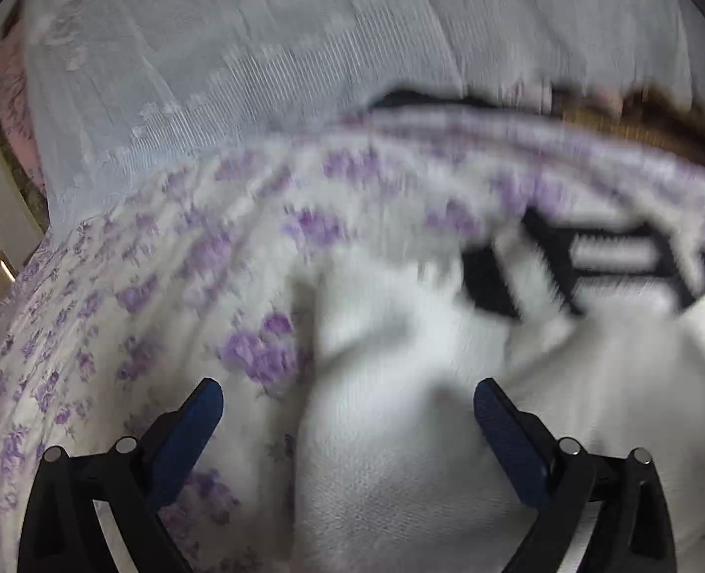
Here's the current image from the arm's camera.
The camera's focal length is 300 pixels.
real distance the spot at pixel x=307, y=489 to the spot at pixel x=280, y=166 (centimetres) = 28.5
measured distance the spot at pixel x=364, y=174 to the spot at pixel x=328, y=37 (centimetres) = 30.1
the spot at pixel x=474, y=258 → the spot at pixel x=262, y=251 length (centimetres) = 13.2
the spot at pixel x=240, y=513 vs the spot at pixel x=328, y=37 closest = spot at pixel x=240, y=513
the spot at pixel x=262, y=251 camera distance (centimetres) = 19.3
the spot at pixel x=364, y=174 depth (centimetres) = 26.0
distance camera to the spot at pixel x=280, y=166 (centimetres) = 28.9
